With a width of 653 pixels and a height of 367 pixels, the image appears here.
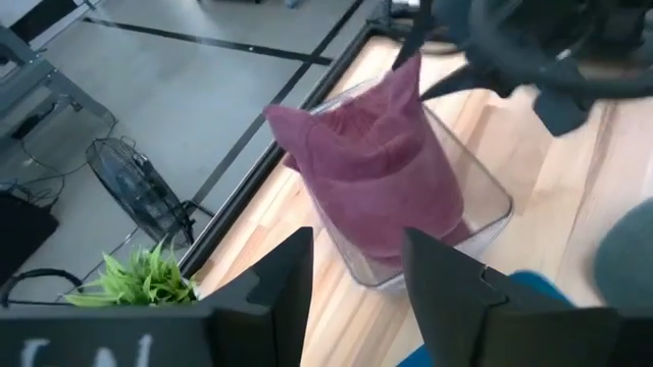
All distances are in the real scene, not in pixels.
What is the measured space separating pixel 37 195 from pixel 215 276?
7.941ft

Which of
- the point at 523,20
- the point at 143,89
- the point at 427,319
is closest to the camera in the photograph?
the point at 427,319

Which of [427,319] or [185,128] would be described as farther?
[185,128]

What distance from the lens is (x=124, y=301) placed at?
30.5 cm

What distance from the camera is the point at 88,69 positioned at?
305.8 cm

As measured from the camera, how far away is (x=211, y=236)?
473mm

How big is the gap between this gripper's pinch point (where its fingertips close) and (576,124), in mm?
182

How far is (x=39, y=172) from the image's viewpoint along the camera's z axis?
2240 mm

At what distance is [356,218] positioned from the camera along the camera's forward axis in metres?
0.329

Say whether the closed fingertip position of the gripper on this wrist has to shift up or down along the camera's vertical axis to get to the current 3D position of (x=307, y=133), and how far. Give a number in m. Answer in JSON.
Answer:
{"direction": "up", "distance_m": 0.071}

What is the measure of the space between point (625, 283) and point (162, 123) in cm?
246.0

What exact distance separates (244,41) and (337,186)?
2.570m

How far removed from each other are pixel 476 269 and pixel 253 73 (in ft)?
7.849

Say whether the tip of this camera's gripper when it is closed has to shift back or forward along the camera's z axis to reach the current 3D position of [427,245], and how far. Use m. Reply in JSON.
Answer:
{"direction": "back", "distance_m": 0.020}

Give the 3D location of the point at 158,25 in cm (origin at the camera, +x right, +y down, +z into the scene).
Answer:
(-164.2, -154.7, 315.1)

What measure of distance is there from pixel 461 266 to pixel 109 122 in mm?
2907

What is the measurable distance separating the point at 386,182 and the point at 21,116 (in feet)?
9.079

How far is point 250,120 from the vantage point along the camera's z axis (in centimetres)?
199.5

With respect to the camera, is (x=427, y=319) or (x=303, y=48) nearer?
(x=427, y=319)

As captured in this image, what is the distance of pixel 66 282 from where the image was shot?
165.8 centimetres

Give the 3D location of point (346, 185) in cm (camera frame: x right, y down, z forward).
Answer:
(1.7, -0.1, 32.9)

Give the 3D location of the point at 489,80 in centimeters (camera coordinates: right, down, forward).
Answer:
(11.3, -7.5, 23.1)

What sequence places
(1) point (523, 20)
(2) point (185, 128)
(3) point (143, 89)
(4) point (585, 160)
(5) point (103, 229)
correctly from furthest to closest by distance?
(3) point (143, 89) → (2) point (185, 128) → (5) point (103, 229) → (4) point (585, 160) → (1) point (523, 20)

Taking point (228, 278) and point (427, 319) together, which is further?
point (228, 278)

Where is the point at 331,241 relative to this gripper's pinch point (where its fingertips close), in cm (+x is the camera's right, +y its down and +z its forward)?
(-0.8, 5.2, 32.0)

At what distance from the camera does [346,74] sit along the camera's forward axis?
58.6cm

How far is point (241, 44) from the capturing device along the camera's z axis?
2530 millimetres
